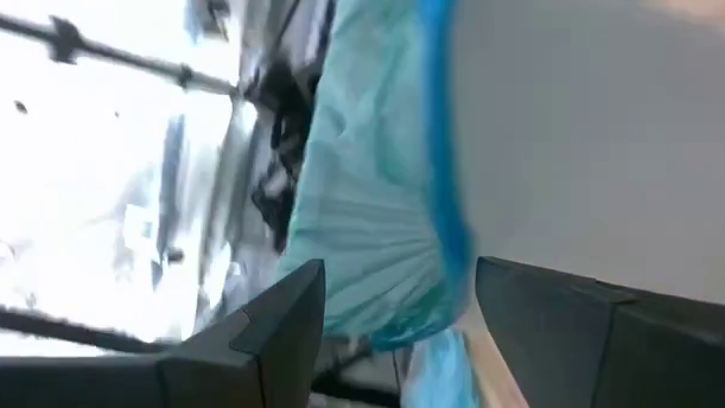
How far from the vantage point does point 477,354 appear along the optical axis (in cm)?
59.3

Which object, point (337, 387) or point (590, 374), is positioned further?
point (337, 387)

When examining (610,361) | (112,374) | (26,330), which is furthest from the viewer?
(26,330)

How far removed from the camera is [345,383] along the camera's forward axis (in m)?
0.75

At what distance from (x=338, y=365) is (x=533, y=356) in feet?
2.43

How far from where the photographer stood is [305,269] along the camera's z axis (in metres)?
0.10

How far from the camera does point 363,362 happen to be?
766 millimetres

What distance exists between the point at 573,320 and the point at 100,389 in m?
0.07

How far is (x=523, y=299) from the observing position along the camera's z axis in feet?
0.26

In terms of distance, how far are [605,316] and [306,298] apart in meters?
0.06

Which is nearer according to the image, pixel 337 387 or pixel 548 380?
pixel 548 380

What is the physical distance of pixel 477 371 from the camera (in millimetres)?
580

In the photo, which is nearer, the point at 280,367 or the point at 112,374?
the point at 112,374

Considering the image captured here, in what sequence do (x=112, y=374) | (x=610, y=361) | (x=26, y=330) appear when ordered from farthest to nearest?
(x=26, y=330)
(x=610, y=361)
(x=112, y=374)

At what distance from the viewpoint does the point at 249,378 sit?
6.0 centimetres

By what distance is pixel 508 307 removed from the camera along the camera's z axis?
8.5 cm

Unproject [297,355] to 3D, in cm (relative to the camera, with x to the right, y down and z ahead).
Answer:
(-1.4, 3.2, 8.1)

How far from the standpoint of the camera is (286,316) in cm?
7.4

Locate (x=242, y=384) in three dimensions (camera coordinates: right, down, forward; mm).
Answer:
(-18, 27, 58)

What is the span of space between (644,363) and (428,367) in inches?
26.77

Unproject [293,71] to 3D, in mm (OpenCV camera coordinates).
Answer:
(-78, -150, 435)

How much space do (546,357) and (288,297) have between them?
2.02 inches
